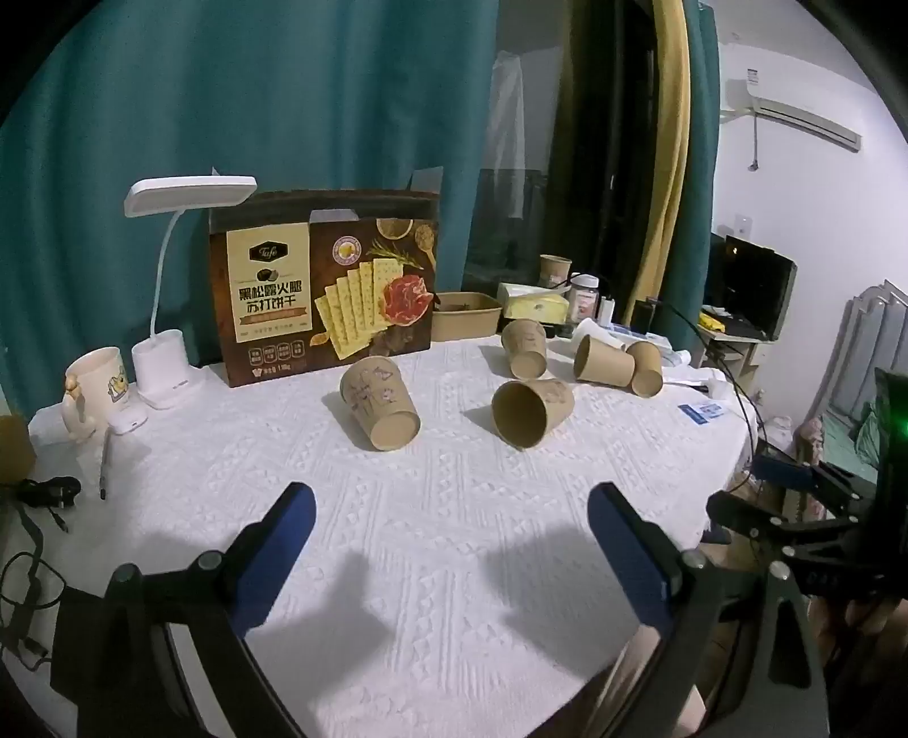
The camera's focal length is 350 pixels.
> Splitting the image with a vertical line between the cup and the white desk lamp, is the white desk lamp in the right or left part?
Left
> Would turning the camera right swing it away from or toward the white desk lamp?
Away from
